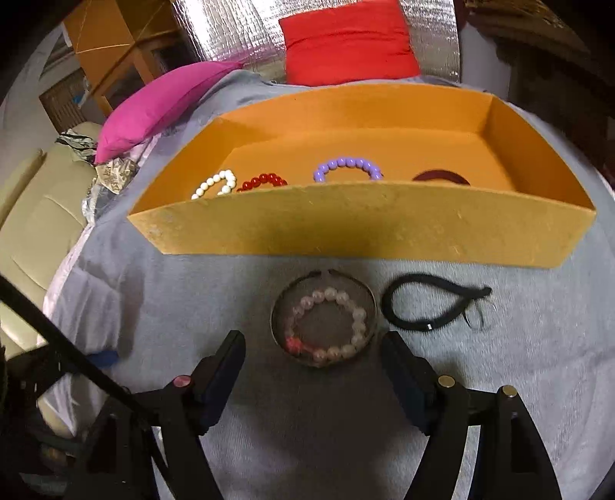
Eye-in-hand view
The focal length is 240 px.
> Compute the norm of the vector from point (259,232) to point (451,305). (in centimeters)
12.7 cm.
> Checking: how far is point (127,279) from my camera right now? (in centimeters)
22.0 cm.
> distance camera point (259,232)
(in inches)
5.9 in.
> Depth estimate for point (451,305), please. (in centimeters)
11.9 cm.
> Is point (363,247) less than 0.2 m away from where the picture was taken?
Yes.
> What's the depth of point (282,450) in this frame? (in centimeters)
10.0 cm.
